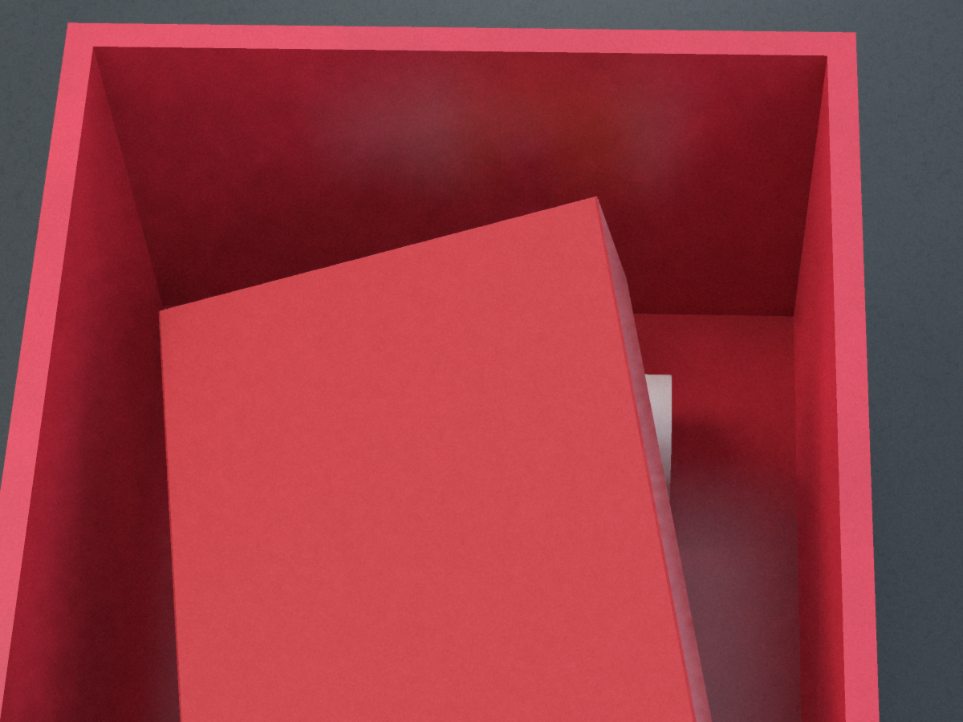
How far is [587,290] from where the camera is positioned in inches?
32.91

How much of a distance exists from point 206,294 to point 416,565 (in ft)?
0.86

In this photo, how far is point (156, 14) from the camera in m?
1.11

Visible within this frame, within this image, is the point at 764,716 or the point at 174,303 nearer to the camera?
the point at 764,716

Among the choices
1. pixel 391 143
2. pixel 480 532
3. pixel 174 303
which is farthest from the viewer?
pixel 174 303

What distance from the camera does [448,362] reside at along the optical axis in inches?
32.81

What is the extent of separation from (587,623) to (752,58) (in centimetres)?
21.5

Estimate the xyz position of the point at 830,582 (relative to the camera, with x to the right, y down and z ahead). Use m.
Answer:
(0.107, 0.068, 0.825)

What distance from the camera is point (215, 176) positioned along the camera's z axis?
95.3cm

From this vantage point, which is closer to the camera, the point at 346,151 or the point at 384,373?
the point at 384,373

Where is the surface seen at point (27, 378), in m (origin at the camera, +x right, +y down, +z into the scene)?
(-0.139, 0.005, 0.826)

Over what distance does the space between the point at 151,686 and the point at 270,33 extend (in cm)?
23.8

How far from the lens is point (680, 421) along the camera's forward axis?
1000mm

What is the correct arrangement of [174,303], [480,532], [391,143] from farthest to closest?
[174,303], [391,143], [480,532]

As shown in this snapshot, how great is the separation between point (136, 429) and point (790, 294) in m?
0.25

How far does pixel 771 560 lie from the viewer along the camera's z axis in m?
0.97

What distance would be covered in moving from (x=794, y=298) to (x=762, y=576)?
110mm

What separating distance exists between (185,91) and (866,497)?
275 mm

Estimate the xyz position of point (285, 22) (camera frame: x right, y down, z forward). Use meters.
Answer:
(-0.080, -0.139, 1.102)

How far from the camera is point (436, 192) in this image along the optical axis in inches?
37.64

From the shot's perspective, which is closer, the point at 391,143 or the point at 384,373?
the point at 384,373

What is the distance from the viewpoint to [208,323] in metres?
0.87

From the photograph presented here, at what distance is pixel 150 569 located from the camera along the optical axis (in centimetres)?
97.8
